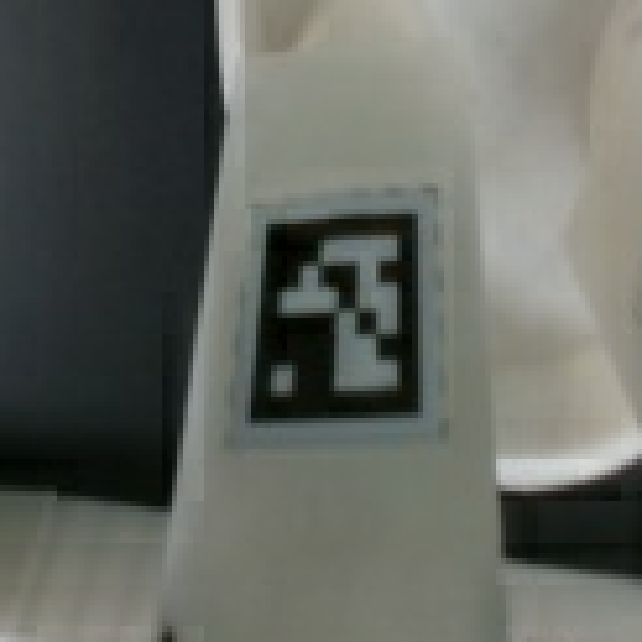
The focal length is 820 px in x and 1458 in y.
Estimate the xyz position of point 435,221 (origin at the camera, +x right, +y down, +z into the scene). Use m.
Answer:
(0.016, -0.008, 0.117)

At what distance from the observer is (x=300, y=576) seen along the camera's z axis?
0.317ft

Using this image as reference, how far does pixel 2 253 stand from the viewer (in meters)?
0.18

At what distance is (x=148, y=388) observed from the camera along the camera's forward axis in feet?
0.62

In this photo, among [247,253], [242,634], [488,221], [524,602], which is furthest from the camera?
[524,602]

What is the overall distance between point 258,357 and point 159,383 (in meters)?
0.08

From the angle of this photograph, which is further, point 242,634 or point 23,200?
point 23,200

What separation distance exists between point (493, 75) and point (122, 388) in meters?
0.09

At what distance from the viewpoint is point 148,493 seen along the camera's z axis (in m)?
0.20

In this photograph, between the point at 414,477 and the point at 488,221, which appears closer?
the point at 414,477

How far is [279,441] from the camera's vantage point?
0.10m

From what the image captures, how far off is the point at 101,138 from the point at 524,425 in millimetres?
93

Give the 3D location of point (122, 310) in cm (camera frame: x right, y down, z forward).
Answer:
(-4.4, -0.1, 18.3)

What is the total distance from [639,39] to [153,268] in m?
0.10

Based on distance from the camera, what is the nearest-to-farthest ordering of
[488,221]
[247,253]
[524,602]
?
[247,253] < [488,221] < [524,602]

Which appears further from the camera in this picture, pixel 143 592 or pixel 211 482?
pixel 143 592

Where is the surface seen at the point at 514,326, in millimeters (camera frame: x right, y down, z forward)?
(39, 1, 169)

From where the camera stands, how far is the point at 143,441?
19.2 cm

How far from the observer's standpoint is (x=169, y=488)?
0.637 feet

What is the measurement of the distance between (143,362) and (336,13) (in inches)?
2.56

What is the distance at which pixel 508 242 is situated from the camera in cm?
16.6

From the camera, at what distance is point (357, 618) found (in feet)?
0.31

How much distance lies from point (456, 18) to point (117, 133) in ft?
0.23
